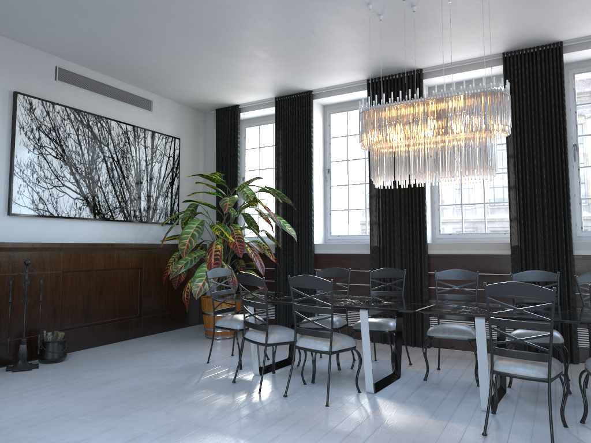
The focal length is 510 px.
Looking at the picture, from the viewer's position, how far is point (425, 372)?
4.75 metres

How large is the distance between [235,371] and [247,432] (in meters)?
1.64

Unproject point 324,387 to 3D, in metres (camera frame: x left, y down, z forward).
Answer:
(-0.24, 1.56, 4.25)

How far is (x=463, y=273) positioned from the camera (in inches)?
191

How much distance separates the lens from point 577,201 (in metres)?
5.53

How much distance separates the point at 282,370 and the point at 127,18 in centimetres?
363

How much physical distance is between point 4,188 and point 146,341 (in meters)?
2.48

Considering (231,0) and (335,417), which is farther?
(231,0)

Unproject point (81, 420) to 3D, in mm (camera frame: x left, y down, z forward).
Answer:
(1450, 1488, 3468)

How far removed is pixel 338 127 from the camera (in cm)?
724

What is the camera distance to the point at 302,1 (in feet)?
14.7

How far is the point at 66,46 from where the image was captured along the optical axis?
546cm

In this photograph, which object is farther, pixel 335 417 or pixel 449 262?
pixel 449 262

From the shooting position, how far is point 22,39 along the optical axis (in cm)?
527

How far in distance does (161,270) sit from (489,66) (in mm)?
4934

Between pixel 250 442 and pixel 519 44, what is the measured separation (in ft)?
15.5

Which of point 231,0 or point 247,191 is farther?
point 247,191

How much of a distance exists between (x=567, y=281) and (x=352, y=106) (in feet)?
11.4

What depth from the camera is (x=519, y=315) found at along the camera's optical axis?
3488 mm

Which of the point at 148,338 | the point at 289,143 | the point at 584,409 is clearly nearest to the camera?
the point at 584,409

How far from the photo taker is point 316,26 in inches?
196

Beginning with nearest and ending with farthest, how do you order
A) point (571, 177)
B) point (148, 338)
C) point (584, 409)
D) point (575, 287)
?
point (584, 409)
point (575, 287)
point (571, 177)
point (148, 338)

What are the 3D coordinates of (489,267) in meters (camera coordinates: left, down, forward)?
(-2.15, 0.73, 5.66)
